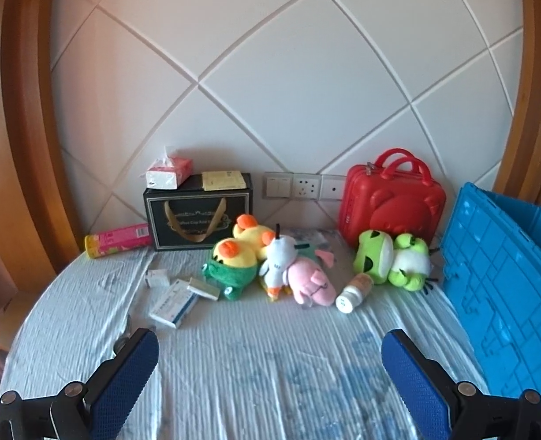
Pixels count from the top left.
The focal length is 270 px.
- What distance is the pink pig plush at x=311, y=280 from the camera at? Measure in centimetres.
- Around 54.8 centimeters
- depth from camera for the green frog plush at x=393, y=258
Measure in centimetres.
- Around 63.4 centimeters
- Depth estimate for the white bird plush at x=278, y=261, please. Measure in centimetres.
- Around 56.5 centimeters
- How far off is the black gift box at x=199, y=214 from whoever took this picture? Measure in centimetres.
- Around 67.8 centimeters
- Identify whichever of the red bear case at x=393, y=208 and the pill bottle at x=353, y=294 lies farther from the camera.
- The red bear case
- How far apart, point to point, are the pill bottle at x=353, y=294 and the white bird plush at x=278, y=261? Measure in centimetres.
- Around 18.2 centimeters
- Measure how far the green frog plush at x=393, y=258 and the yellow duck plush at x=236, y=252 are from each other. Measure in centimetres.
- Around 38.8 centimeters
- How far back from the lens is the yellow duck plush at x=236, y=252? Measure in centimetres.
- Around 58.6 centimeters
